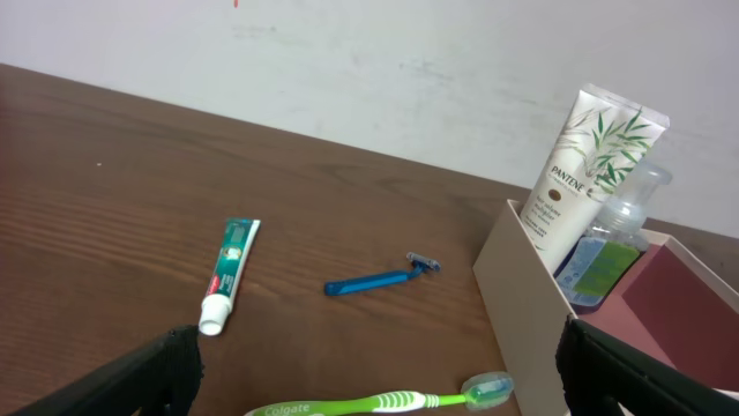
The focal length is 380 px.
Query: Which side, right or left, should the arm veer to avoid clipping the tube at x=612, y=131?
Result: left
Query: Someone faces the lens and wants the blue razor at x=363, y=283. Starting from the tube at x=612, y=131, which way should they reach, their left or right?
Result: right
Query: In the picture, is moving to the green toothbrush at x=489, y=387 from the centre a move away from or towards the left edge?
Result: away from
